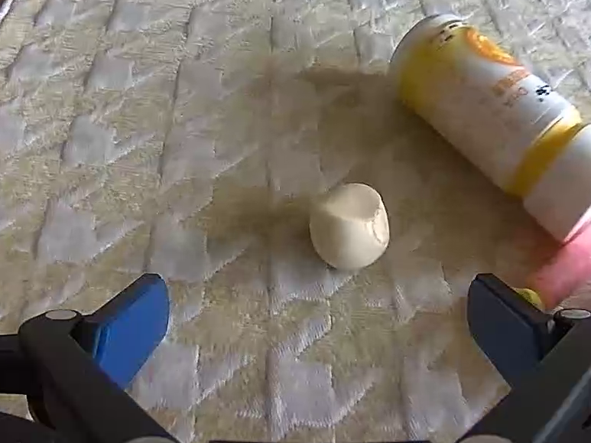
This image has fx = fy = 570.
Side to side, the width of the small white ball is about 1.1 in.
